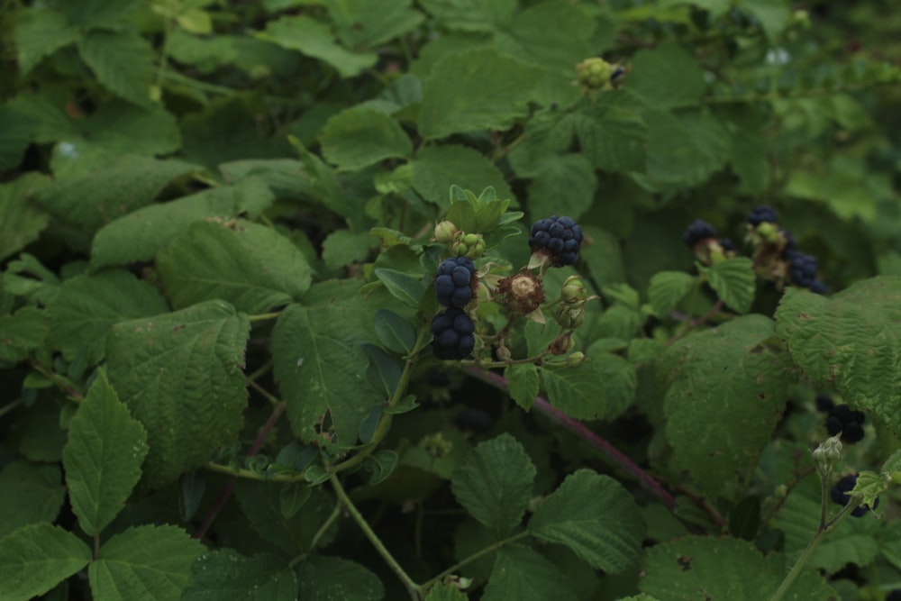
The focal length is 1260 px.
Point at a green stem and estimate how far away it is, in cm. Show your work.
Location: (472, 559)
Opposite edges: (420, 587), (527, 531)
Apparent span = √((527 − 420)² + (587 − 531)²) = 121 px
Physical span ≈ 4.6 cm
Distance from the camera = focal length × physical span ÷ apparent span = 1260 × 4.6 ÷ 121 = 47.9 cm
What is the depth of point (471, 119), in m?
0.56
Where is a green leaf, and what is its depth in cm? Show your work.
Location: (177, 371)
Opposite edges: (173, 479), (187, 308)
Apparent span = √((187 − 173)² + (479 − 308)²) = 172 px
Physical span ≈ 6.5 cm
Distance from the camera = focal length × physical span ÷ apparent span = 1260 × 6.5 ÷ 172 = 47.6 cm
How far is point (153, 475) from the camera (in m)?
0.47
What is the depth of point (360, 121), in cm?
55.4
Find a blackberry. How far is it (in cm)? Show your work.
Location: (557, 240)
Opposite edges: (532, 226), (577, 251)
Apparent span = √((577 − 532)² + (251 − 226)²) = 51 px
Physical span ≈ 1.8 cm
Distance from the camera = focal length × physical span ÷ apparent span = 1260 × 1.8 ÷ 51 = 44.5 cm
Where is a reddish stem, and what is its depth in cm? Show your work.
Location: (586, 436)
Opposite edges: (468, 368), (674, 499)
Apparent span = √((674 − 468)² + (499 − 368)²) = 244 px
Physical span ≈ 10.4 cm
Distance from the camera = focal length × physical span ÷ apparent span = 1260 × 10.4 ÷ 244 = 53.7 cm
